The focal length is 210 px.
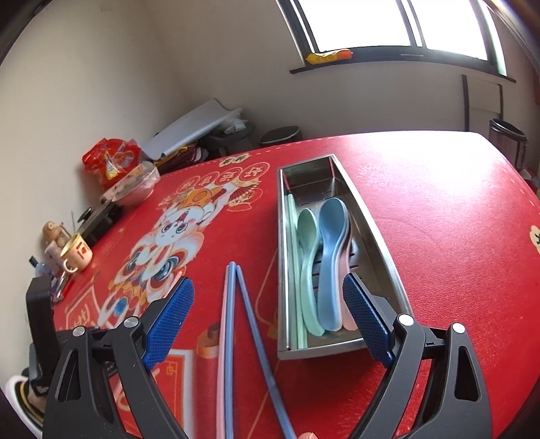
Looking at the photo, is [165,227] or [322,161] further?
[165,227]

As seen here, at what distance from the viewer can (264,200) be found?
35.4cm

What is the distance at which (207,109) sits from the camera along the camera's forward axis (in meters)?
1.15

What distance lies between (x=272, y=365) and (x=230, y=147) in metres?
1.28

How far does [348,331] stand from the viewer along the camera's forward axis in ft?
0.49

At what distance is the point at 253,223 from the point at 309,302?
6.79 inches

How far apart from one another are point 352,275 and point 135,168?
977 mm

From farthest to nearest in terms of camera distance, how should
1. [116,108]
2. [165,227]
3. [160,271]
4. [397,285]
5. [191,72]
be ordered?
[191,72], [116,108], [165,227], [160,271], [397,285]

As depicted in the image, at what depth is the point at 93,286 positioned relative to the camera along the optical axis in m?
0.34

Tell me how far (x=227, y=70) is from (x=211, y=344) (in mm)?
1370

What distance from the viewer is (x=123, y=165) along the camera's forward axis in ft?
2.45

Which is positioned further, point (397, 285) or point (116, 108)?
point (116, 108)

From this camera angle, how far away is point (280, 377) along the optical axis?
0.462ft

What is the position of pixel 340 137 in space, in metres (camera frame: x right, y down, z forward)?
(0.182, -0.215, 0.459)

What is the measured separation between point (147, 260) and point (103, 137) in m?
0.87

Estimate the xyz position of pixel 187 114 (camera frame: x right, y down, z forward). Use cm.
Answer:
(-48.0, -67.4, 108.9)

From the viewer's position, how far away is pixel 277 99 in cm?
106.8

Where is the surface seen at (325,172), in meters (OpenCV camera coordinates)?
(0.098, -0.086, 0.330)

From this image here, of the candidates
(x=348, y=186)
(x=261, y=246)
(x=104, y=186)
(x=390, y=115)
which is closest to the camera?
(x=348, y=186)

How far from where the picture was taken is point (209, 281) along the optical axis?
25.4 centimetres

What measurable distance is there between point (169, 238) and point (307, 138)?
3.507ft

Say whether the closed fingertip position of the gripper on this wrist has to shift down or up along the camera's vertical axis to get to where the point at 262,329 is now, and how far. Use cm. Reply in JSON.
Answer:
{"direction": "down", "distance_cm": 6.4}

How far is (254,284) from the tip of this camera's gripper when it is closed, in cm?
10.5

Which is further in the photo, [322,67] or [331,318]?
[322,67]

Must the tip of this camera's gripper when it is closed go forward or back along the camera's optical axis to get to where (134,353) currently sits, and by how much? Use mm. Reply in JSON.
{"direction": "back", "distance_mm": 77}

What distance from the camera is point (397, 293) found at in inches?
4.84

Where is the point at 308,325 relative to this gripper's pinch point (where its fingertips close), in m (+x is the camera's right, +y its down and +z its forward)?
(0.035, 0.049, 0.031)
